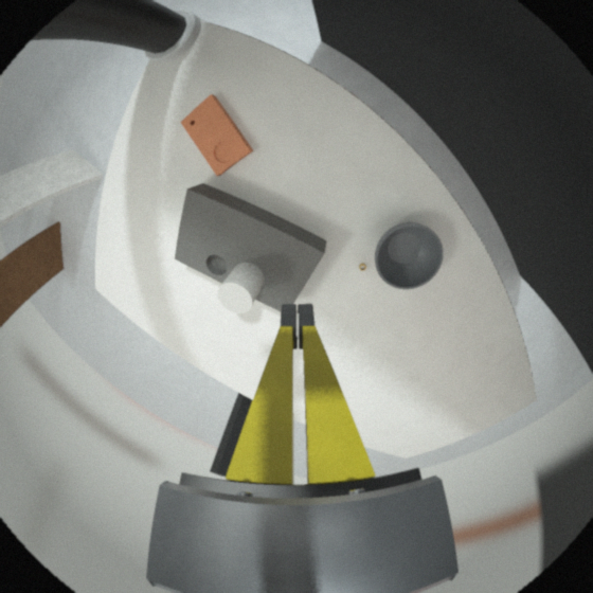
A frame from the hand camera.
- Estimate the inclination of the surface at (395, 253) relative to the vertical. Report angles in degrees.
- around 88 deg
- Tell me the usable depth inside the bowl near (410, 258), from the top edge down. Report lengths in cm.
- around 3.1 cm
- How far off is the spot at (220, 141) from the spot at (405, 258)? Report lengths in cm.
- around 28.8 cm
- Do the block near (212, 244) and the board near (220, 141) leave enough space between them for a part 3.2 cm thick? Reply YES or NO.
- NO
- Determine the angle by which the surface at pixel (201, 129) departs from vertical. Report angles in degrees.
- around 90 deg
